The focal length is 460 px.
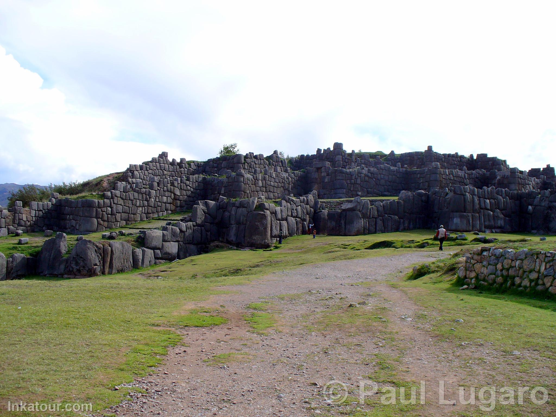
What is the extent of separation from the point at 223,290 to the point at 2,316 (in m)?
5.90

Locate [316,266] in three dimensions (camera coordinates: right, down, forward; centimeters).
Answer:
(156, 233, 1859)

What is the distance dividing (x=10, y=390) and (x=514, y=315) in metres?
8.73

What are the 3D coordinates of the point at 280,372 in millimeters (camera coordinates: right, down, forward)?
(31, 2472, 6996)

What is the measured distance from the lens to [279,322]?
9.79 m

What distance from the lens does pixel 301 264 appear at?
19.4 metres

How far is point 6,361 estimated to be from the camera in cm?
633

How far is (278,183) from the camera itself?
38.8m

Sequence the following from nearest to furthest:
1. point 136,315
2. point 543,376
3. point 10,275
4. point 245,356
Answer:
point 543,376 → point 245,356 → point 136,315 → point 10,275

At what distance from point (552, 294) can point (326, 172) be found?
1196 inches

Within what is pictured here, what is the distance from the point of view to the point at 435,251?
68.9 feet

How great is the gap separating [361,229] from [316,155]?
13.8 metres

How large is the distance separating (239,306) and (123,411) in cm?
578

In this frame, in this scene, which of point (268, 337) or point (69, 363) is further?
point (268, 337)

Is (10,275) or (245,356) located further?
(10,275)

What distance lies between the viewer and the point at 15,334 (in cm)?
763

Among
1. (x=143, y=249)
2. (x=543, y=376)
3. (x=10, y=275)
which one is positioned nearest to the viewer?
(x=543, y=376)

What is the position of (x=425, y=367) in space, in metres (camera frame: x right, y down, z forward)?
(2.22, 2.39, 6.94)

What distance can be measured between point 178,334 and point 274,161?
3261cm

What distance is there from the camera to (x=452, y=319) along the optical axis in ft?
30.5

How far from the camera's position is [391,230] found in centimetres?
3256

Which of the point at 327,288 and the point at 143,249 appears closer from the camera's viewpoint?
the point at 327,288

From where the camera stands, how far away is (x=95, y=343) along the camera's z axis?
7.51m
